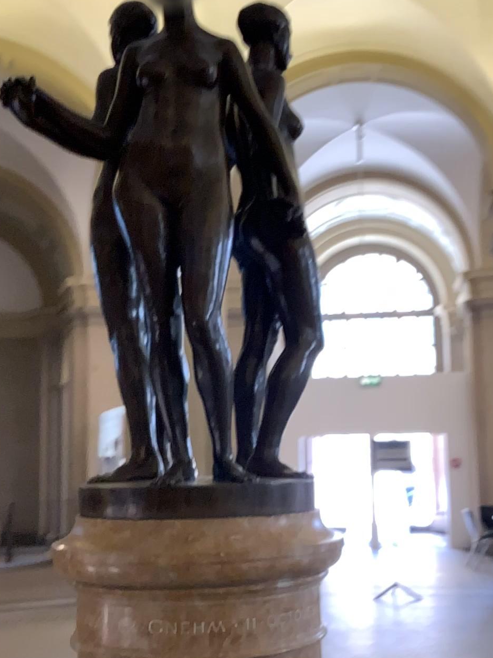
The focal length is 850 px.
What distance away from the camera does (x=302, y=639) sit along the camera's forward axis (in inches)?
56.5

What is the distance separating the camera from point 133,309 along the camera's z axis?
1.53 metres

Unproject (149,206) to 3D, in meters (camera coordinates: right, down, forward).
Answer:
(-0.17, -0.21, 1.48)

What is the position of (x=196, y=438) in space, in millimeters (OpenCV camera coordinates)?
(-86, 189, 1453)

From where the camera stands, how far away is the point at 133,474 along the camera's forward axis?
1.51m

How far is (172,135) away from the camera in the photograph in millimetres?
1483

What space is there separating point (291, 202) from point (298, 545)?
62 centimetres

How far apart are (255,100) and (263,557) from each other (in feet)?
2.73

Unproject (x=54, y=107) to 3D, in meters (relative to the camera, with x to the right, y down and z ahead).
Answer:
(-0.35, -0.40, 1.58)

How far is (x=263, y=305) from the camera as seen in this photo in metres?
1.72

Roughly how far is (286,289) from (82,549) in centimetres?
61

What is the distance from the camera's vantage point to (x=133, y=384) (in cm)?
157

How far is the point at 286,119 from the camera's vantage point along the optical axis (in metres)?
1.63

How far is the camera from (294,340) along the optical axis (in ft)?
5.37

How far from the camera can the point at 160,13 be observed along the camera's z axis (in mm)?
1705

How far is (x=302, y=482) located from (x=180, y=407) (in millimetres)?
265
